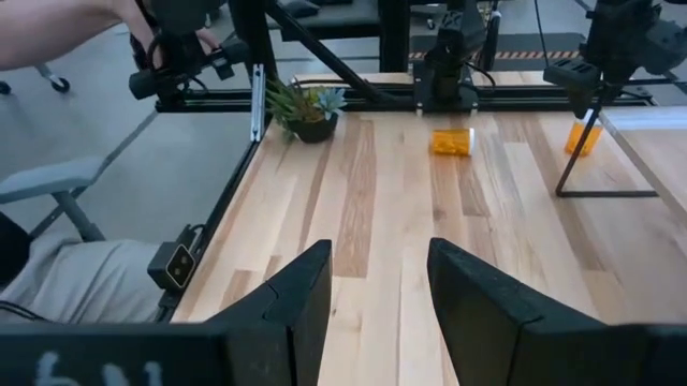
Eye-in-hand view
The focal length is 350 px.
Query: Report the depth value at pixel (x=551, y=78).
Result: 18.2 in
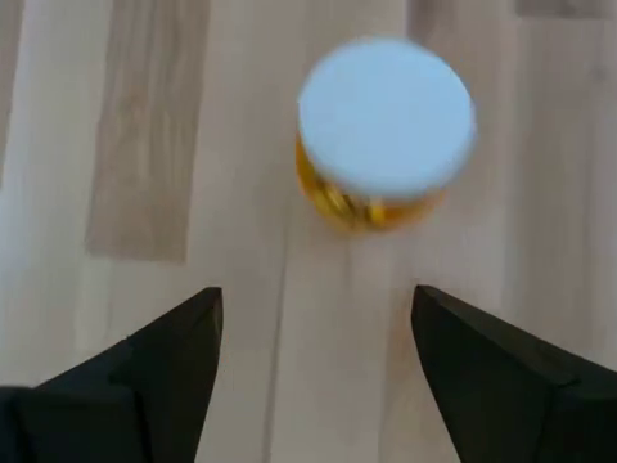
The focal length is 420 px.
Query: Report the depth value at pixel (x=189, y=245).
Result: 6.9 in
